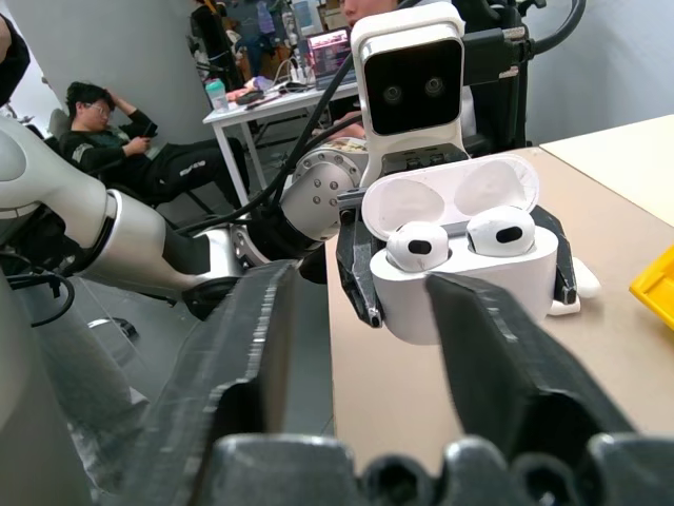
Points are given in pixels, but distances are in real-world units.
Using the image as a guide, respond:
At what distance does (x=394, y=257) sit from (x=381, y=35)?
0.098m

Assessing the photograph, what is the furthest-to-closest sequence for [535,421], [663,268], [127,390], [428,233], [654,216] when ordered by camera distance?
[127,390] > [654,216] > [663,268] > [428,233] > [535,421]

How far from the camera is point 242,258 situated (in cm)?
33.0

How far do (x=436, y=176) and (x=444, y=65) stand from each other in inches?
2.23

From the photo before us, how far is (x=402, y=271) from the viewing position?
0.121 m

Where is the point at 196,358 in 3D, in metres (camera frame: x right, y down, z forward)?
(-0.020, 0.016, 0.061)

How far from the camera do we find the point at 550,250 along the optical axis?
11.6cm

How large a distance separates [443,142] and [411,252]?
0.089 m

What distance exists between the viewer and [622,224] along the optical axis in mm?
460

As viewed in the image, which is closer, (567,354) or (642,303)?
(567,354)

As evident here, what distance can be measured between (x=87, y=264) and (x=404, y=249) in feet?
0.759

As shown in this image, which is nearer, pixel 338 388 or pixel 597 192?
pixel 338 388

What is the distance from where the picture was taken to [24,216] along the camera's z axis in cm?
23.7

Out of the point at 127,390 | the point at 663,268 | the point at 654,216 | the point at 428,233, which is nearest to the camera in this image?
the point at 428,233

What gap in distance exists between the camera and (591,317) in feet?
1.133

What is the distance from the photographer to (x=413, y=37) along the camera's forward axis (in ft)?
0.522

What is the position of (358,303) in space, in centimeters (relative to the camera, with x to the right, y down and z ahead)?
(0.9, 1.6, 13.2)

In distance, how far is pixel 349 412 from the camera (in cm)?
32.4

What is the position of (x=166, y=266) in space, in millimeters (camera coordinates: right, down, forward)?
(-121, 10, 306)

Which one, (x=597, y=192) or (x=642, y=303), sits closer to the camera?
(x=642, y=303)

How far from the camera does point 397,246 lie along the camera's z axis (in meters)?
0.118

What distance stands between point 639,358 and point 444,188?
0.273m

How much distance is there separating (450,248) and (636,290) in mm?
285
